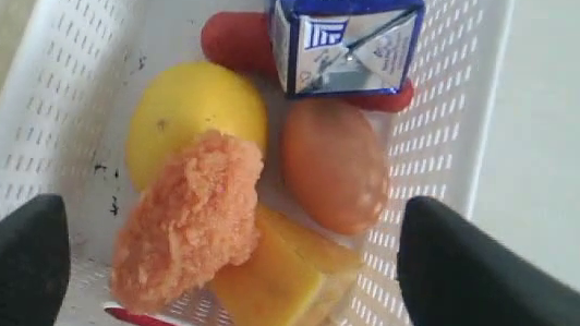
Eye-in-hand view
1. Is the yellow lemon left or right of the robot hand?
With the gripper as reference, the yellow lemon sits to the left.
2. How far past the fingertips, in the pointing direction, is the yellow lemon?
The approach-axis offset between the TCP and the yellow lemon is 8.3 cm.
